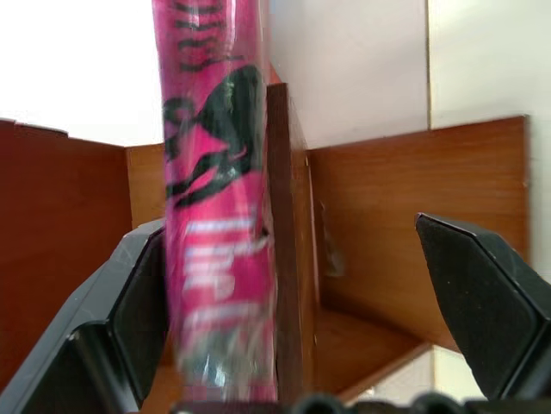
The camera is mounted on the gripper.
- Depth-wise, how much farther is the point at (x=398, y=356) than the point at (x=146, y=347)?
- 18.8 cm farther.
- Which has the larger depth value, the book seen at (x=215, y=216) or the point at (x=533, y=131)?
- Farther: the point at (x=533, y=131)
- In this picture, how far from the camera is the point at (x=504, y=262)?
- 7.1 cm.
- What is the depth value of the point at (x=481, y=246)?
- About 7.6 cm from the camera.
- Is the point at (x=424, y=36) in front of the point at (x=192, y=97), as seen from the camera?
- nope
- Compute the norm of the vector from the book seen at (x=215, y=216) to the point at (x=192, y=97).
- About 2.4 cm apart.
